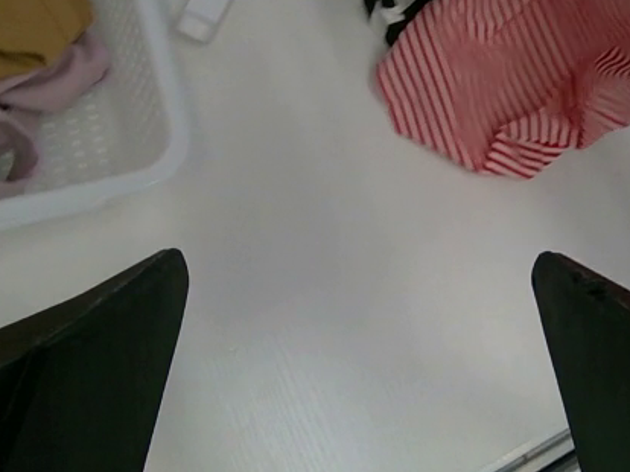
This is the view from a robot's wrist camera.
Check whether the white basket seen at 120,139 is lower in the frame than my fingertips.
no

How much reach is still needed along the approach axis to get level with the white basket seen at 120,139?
244mm

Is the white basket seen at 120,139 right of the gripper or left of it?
left

